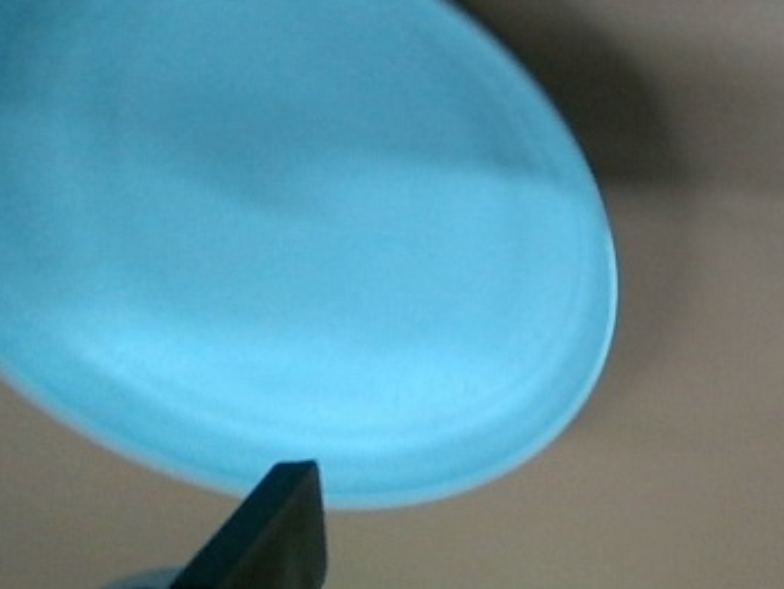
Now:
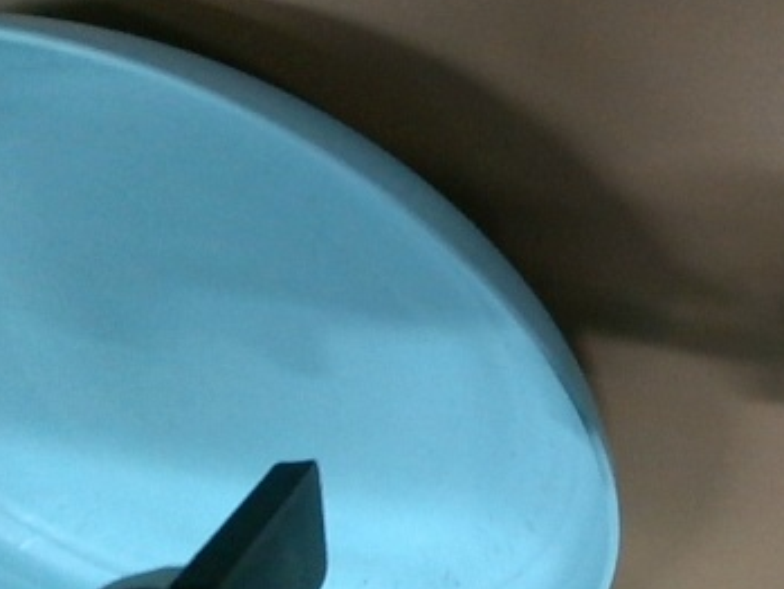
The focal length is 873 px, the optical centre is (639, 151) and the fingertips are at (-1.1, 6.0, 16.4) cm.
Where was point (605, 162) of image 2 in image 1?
[614, 33]
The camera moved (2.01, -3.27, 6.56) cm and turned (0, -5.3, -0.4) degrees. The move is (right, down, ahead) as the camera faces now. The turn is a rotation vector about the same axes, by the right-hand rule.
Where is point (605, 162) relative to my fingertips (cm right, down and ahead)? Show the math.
Match in image 1: (614, 33)
Lens distortion: small
Corrected for the turn = (614, 33) rotated by (0, 5.3, 0.4) degrees = (696, 33)
Parallax in y = 33 − 162 = -129 px
Pixels from centre = 33 − 151 = -118 px
Depth = (focal length × move down − pixels from centre × move ahead) ÷ parallax = (873 × (-3.27) − (-118) × 6.56) ÷ (-129) = (-2854.71 − (-774.08)) ÷ (-129) = -2080.63 ÷ (-129) = 16.1 cm
Right of the camera = (x − centre x) × depth ÷ focal length = (605 − 639) × 16.1 ÷ 873 = -0.6 cm
Down from the camera = (y − centre y) × depth ÷ focal length = (162 − 151) × 16.1 ÷ 873 = 0.2 cm
Offset = (right, down, depth) − fingertips = (-0.6, 0.2, 16.1) − (-1.1, 6.0, 16.4) = (0.5, -5.8, -0.3) cm
Would the fingertips close on that exact spot? no
